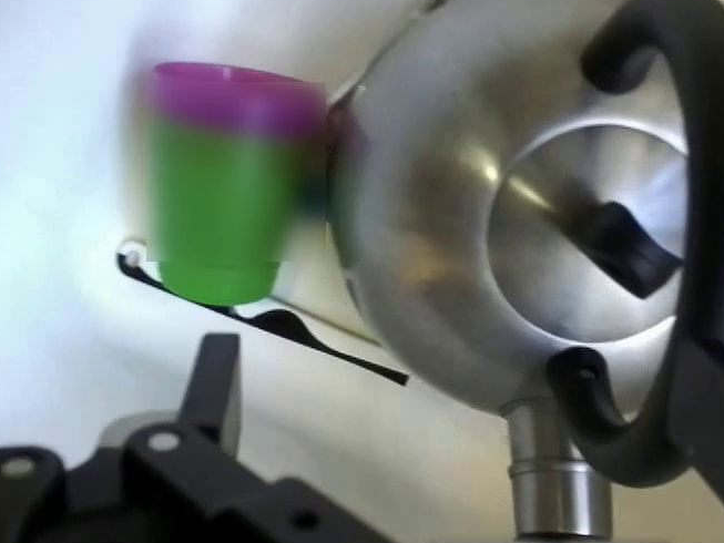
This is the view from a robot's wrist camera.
I want to know how far the surface at <470, 372> is from the camera.
A: 280 mm
B: 119 mm
C: 182 mm
=> A
Find the distance between the surface at <489, 509> and the camera.
A: 213 mm
B: 430 mm
=> B
quick check: the surface at <632, 327> or the surface at <232, 13> closer to cam?
A: the surface at <632, 327>
B: the surface at <232, 13>
=> A
